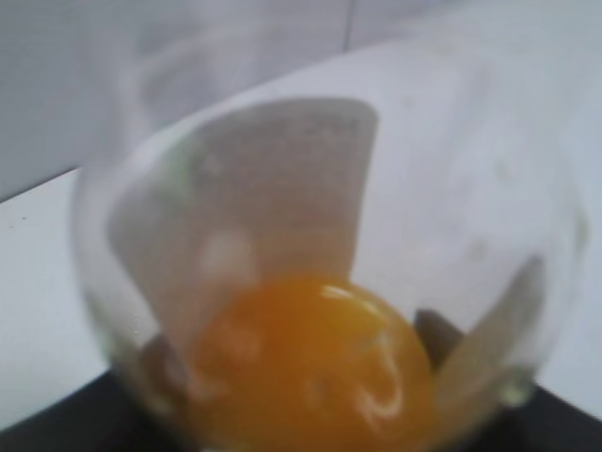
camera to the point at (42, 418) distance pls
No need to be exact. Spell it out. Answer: three inches
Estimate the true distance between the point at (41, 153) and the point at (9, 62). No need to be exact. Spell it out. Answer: two inches
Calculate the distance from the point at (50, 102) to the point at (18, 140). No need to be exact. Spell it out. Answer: one inch
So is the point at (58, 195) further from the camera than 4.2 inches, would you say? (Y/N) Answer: Y
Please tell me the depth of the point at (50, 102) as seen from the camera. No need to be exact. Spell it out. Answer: ten inches
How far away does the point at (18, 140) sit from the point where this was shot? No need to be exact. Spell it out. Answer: ten inches
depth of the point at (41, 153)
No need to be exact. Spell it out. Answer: ten inches
